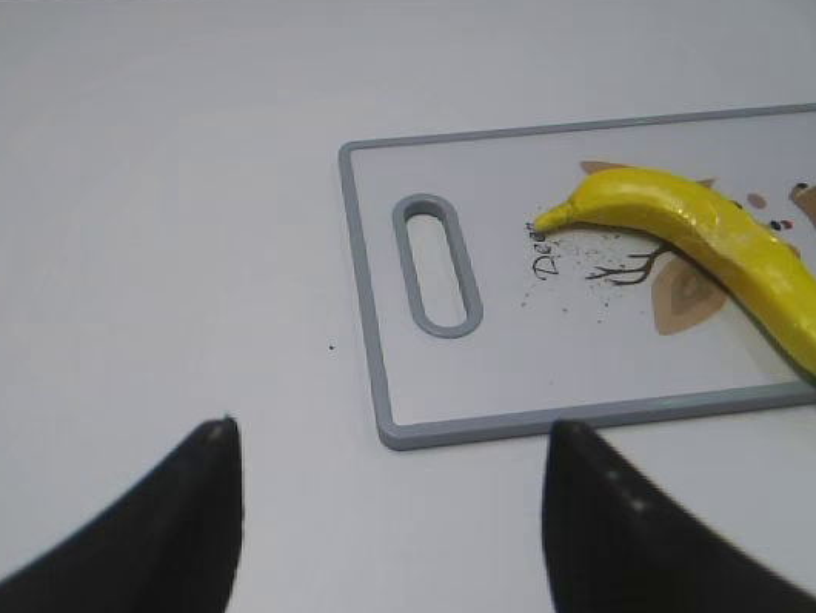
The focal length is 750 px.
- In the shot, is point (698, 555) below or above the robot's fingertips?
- Below.
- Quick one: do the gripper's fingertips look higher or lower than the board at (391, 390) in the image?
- Lower.
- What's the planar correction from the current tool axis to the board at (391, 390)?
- Right by 3 mm, down by 118 mm.
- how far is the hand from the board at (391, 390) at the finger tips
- Approx. 268 mm.
